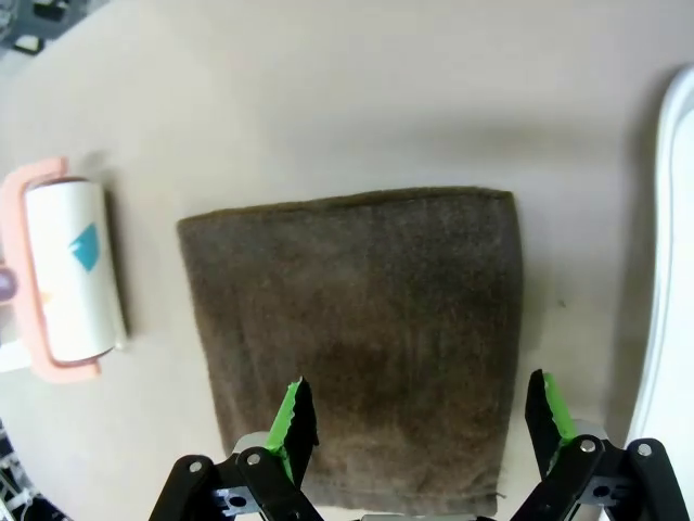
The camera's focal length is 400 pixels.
Query: Distance of pixel (372, 221) from the lens (centimetres)? Return JSON.
Result: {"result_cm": 15.9}
Query: What depth does the camera see pixel (343, 68) at (centimetres)? Return JSON.
Result: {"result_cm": 15.8}
Query: What's the depth to pixel (82, 474) (centimetres)? Return JSON.
Result: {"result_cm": 33.2}
Query: Estimate depth: pixel (426, 106). (Unit: centimetres) Return JSON.
Result: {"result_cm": 14.9}
Query: How far apart are pixel (154, 228) and pixel (42, 458) in real space, point to point (centimetres)? Return JSON.
Result: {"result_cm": 44.1}
Query: Estimate depth: pixel (154, 228). (Unit: centimetres) Return JSON.
Result: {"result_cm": 21.2}
